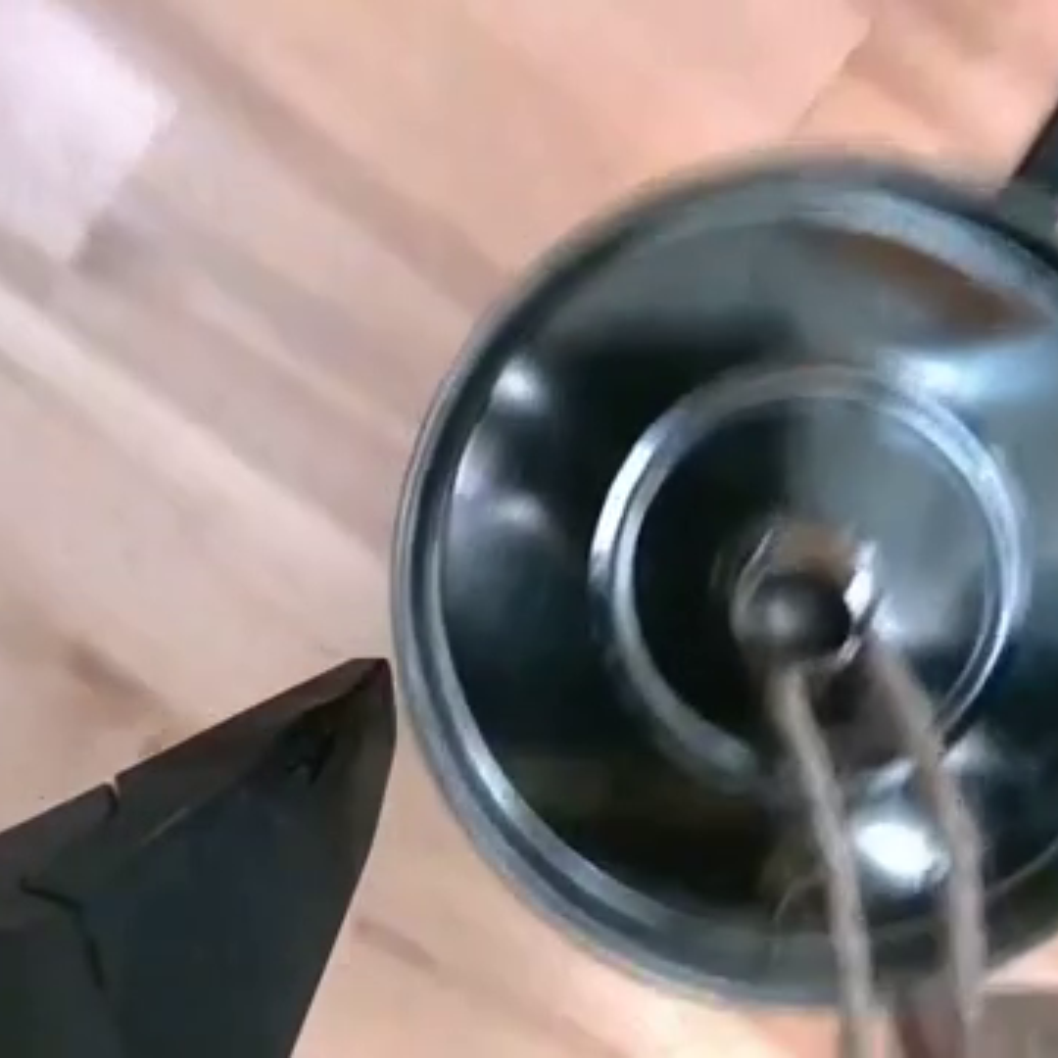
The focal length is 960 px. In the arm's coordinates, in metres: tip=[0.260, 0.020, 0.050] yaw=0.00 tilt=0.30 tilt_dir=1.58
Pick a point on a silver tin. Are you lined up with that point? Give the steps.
Silver tin: at (806, 559)
Where the gripper would land: (765, 691)
Offset right in the picture ≈ 0.003 m
Offset up in the picture ≈ 0.017 m
Picture right, in the arm's axes = (cos(yaw), sin(yaw)) = (cos(0.00), sin(0.00)) = (1.000, 0.000)
Picture up, in the arm's axes = (-sin(yaw), cos(yaw)) = (0.000, 1.000)
Move = offset right × picture right + offset up × picture up = 0.003 × (1.000, 0.000) + 0.017 × (0.000, 1.000) = (0.003, 0.017) m
New position = tip + move = (0.260, 0.020) + (0.003, 0.017) = (0.263, 0.037) m
Distance to move = √(0.003² + 0.017²) = 0.017 m
Lined up (within 0.02 m)? 0.017 < 0.02, so yes
